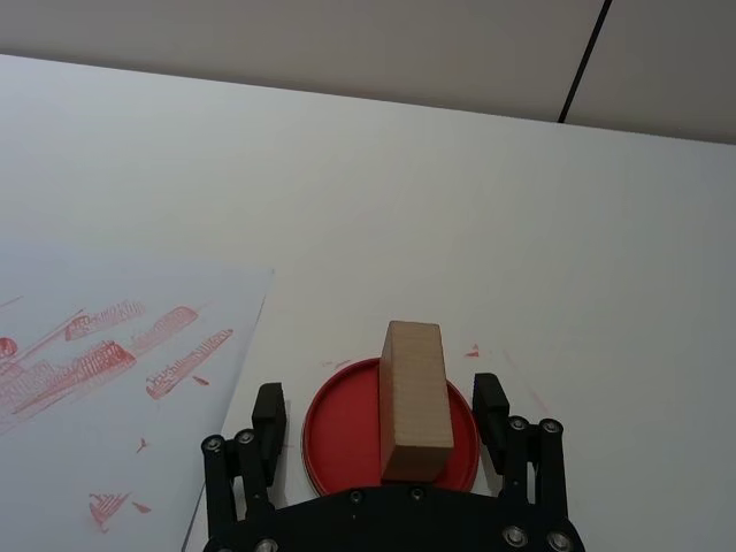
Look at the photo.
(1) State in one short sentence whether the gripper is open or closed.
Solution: The gripper is open.
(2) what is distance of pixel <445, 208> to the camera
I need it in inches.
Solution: 10.6 inches.
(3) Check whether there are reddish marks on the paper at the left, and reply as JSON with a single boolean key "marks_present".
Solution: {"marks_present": true}
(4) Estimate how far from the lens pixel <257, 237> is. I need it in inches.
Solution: 9.7 inches.
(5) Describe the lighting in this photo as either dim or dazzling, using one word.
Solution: Dim
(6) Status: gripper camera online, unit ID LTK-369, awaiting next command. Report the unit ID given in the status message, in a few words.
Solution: Unit ID LTK-369
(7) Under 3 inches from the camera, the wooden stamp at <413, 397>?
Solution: No.
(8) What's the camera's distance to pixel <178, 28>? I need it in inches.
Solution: 13.0 inches.
